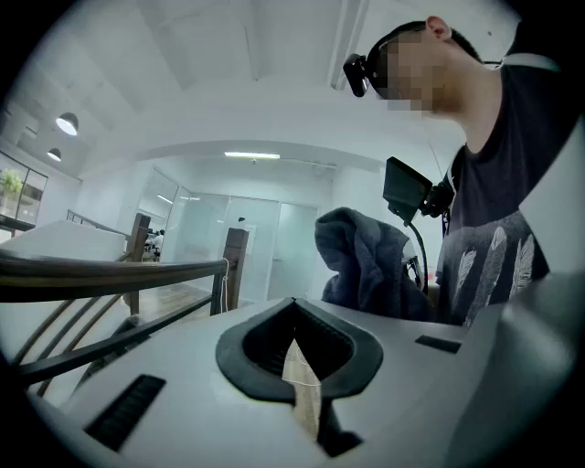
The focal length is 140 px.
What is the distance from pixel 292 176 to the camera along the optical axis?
119.11 inches

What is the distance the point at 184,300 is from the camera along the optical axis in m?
1.95

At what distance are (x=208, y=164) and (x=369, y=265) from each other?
160.87 inches

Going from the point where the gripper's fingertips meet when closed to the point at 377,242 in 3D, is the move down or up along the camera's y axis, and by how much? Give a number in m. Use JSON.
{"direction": "up", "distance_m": 0.044}

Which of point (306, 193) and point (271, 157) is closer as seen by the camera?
point (271, 157)

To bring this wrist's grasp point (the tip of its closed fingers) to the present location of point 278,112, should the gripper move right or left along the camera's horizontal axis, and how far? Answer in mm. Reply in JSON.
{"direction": "left", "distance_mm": 152}

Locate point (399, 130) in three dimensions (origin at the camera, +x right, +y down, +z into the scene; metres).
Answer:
(1.145, -1.108, 1.055)

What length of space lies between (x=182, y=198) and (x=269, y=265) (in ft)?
8.80

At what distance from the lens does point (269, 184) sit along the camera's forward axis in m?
3.00

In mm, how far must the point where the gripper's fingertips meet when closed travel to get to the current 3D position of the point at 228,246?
1030

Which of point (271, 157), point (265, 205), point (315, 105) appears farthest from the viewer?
point (265, 205)

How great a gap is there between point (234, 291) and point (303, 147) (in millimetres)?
1388

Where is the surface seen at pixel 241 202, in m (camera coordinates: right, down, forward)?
(-1.159, -0.695, 2.974)

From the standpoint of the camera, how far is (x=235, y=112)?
108.9 cm

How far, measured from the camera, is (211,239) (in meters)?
2.85

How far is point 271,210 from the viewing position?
296.5 centimetres

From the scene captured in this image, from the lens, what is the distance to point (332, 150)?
3.710ft

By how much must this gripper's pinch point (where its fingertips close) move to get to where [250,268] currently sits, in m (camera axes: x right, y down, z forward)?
(-0.892, 0.684, 2.672)

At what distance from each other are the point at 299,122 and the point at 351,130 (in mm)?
504

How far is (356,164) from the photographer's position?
49.40 inches

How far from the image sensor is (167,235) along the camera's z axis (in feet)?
8.24

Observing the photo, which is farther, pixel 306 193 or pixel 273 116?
pixel 306 193

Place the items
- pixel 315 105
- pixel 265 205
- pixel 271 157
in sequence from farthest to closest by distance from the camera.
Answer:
pixel 265 205 > pixel 271 157 > pixel 315 105

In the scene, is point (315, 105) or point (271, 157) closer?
point (315, 105)

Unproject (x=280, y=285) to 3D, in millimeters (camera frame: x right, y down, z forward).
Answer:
(-271, 1100, 2779)

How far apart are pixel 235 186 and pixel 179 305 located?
263.4 cm

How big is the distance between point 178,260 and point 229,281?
9.584ft
